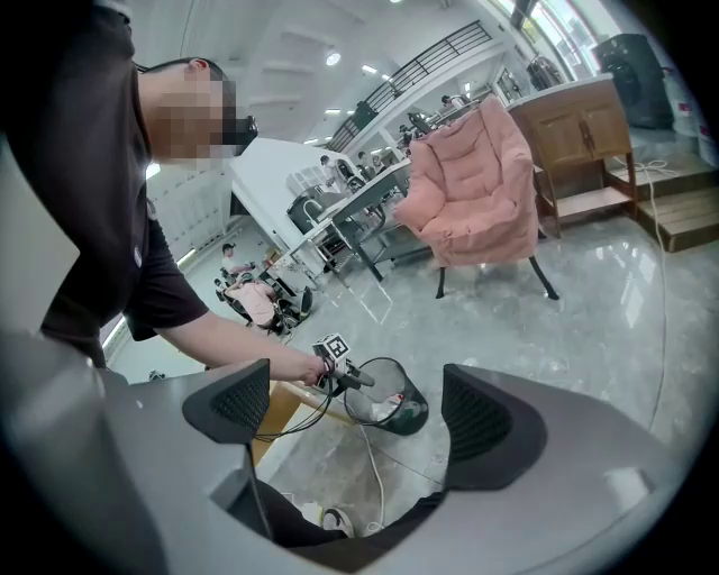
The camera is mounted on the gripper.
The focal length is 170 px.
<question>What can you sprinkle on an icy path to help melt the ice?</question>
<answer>Salt</answer>
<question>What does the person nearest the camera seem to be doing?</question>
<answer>Reaching toward a container with a hand-mounted device</answer>
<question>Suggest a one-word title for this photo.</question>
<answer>Workshop</answer>
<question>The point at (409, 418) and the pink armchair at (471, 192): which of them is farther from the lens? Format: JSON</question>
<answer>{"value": "pink armchair"}</answer>
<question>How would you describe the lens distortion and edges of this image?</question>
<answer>Strong fisheye curve with dark corners</answer>
